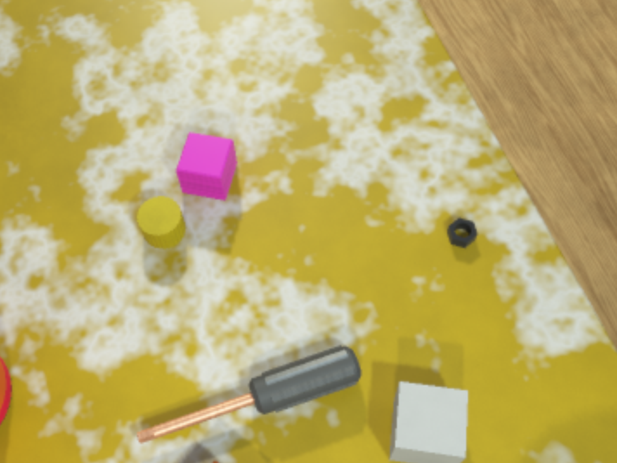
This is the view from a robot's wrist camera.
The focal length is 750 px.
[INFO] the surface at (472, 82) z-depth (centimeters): 138.8
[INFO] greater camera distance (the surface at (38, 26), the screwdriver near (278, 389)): surface at (38, 26)
